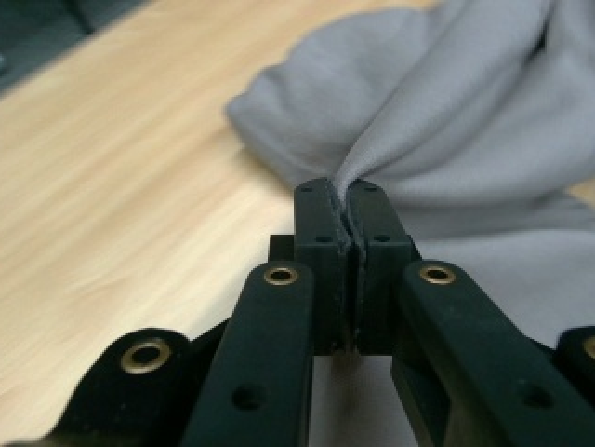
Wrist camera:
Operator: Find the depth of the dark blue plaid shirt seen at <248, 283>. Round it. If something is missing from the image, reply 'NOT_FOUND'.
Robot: NOT_FOUND
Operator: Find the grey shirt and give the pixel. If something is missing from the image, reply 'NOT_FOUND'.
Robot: <489, 120>
